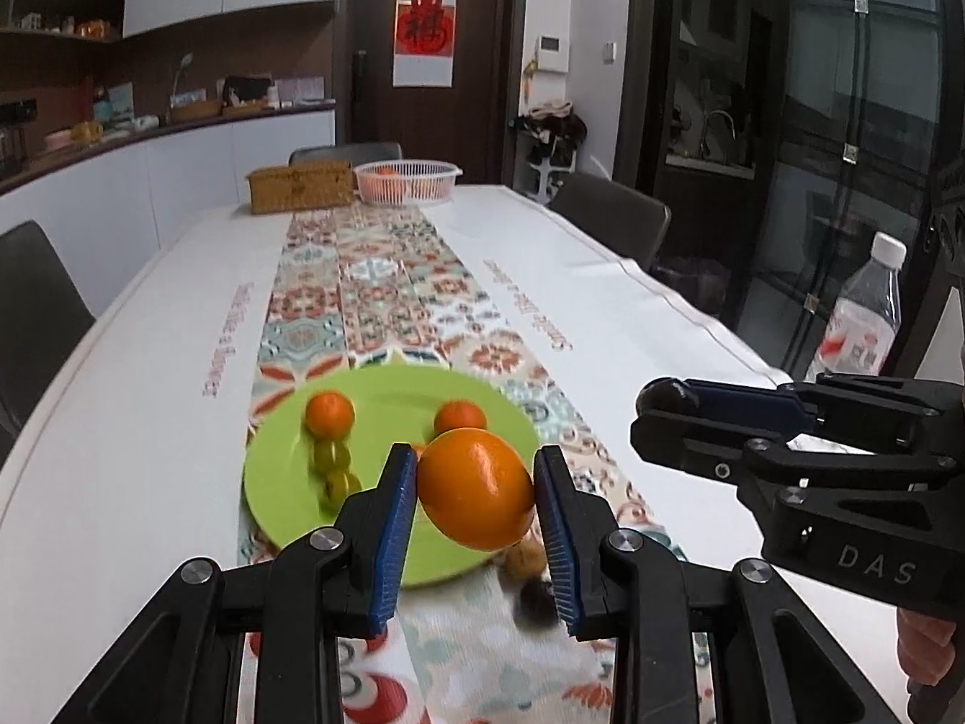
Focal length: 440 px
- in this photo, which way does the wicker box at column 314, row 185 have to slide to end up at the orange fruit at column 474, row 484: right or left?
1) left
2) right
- 2
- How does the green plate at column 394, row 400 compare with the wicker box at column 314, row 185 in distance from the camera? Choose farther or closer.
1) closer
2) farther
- 1
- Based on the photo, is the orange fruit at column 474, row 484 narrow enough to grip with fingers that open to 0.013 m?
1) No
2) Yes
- 1
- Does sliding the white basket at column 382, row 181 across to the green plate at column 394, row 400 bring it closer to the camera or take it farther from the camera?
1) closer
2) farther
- 1
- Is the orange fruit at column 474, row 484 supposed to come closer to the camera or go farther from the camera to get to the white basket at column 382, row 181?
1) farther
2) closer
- 1
